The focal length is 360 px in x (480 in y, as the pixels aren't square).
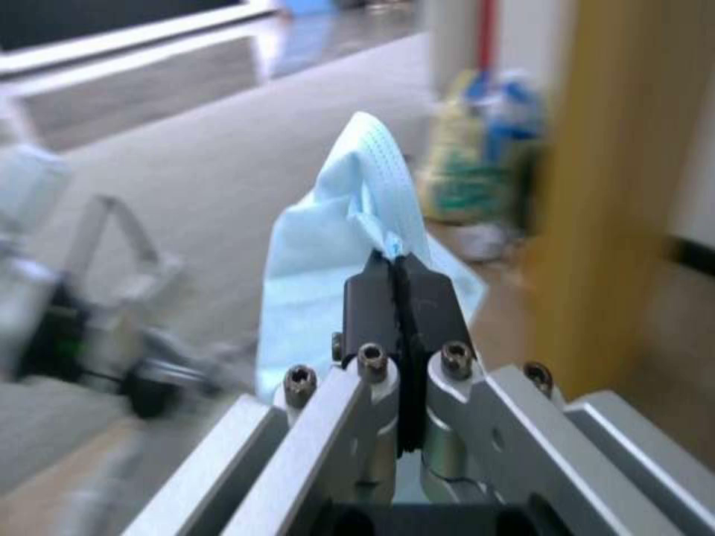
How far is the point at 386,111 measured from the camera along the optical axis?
185.3 cm

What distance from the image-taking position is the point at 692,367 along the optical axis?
64.5 centimetres

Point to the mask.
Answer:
[336,246]

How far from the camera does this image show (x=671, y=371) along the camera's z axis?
644mm
